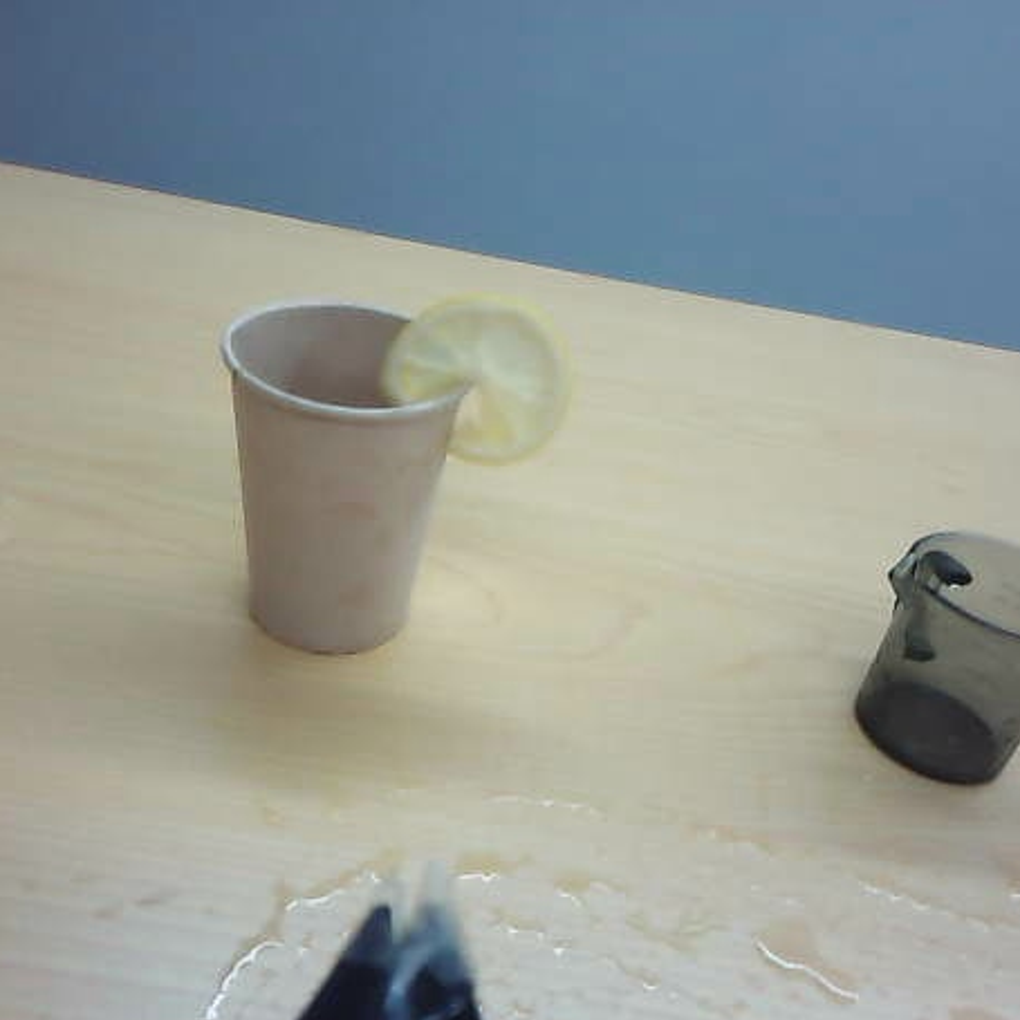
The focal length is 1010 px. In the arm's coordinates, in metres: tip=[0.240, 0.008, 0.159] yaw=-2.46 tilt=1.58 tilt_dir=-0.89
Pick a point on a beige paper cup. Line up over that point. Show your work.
Beige paper cup: at (330, 480)
Going straight down, the gripper lands: below the image
Gap right in the image ≈ -0.034 m
Gap up in the image ≈ 0.191 m
Image right, in the arm's axes = (cos(yaw), sin(yaw)) = (cos(-2.46), sin(-2.46)) = (-0.777, -0.630)
Image up, in the arm's axes = (-sin(yaw), cos(yaw)) = (0.630, -0.777)
Move = gap right × image right + gap up × image up = -0.034 × (-0.777, -0.630) + 0.191 × (0.630, -0.777) = (0.147, -0.127) m
New position = tip + move = (0.240, 0.008) + (0.147, -0.127) = (0.387, -0.119) m
Length of the move = √(0.147² + (-0.127)²) = 0.194 m
Lined up before the move (within 0.02 m)? 0.194 ≥ 0.02, so no
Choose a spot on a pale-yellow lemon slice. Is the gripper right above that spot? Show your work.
Pale-yellow lemon slice: at (478, 373)
Going straight down, the gripper lands: below the image
Gap right in the image ≈ 0.003 m
Gap up in the image ≈ 0.212 m
Image right, in the arm's axes = (cos(yaw), sin(yaw)) = (cos(-2.46), sin(-2.46)) = (-0.777, -0.630)
Image up, in the arm's axes = (-sin(yaw), cos(yaw)) = (0.630, -0.777)
Move = gap right × image right + gap up × image up = 0.003 × (-0.777, -0.630) + 0.212 × (0.630, -0.777) = (0.131, -0.167) m
New position = tip + move = (0.240, 0.008) + (0.131, -0.167) = (0.371, -0.159) m
Length of the move = √(0.131² + (-0.167)²) = 0.212 m
Lined up (within 0.02 m)? 0.212 ≥ 0.02, so no
